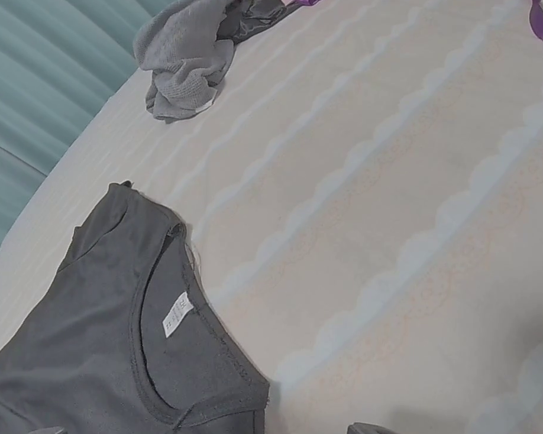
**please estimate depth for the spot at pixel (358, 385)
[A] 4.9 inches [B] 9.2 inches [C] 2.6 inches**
A

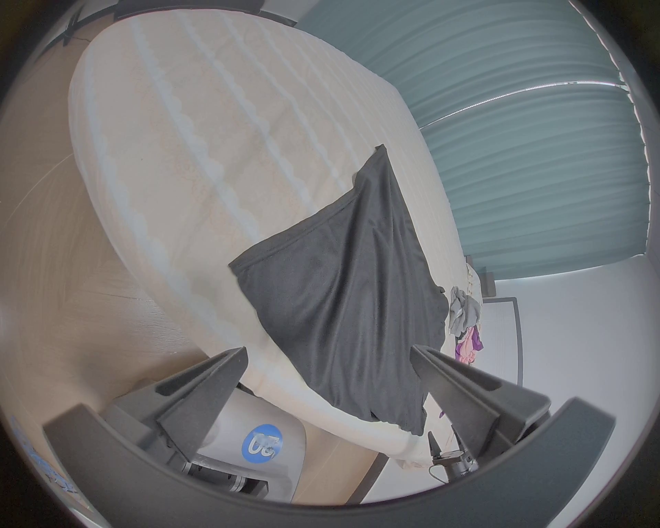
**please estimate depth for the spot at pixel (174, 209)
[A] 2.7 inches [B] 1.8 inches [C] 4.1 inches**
C

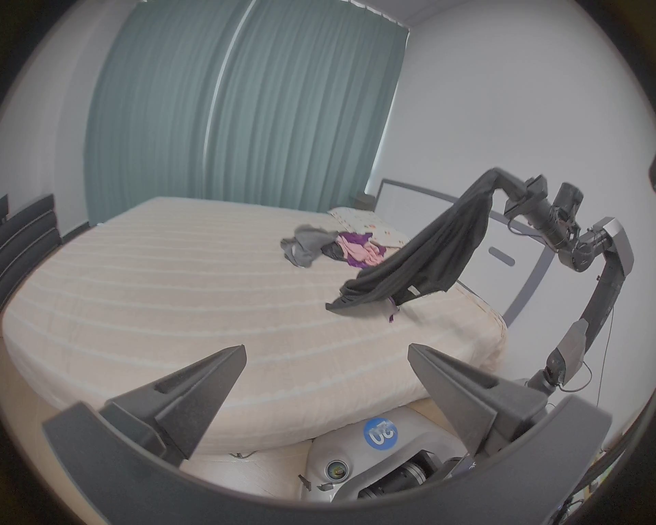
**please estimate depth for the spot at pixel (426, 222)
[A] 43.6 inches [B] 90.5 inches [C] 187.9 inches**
A

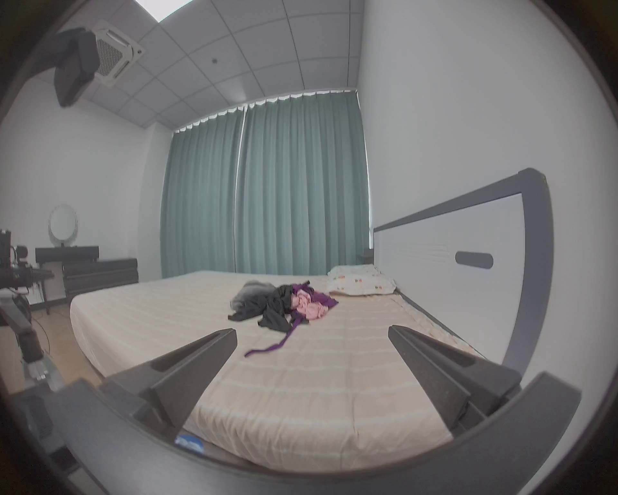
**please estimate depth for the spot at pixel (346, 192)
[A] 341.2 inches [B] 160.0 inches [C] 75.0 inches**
C

